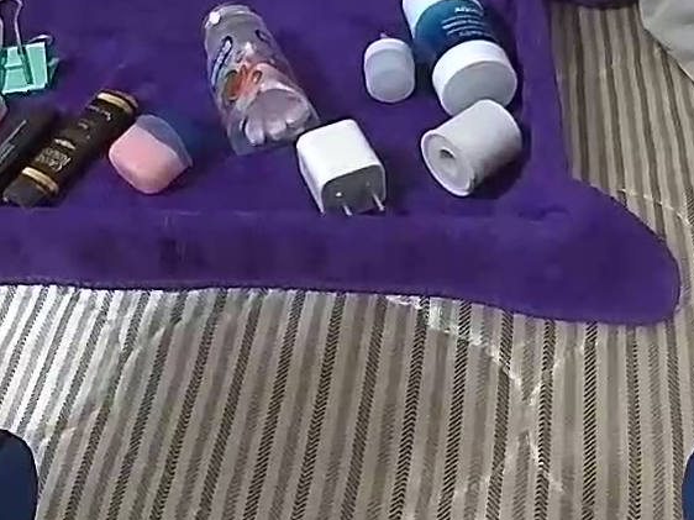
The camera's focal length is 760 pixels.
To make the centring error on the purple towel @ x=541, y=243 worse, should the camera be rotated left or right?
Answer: Left.
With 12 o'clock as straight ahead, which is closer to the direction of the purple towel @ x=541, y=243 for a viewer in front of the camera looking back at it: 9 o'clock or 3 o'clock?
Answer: 9 o'clock.
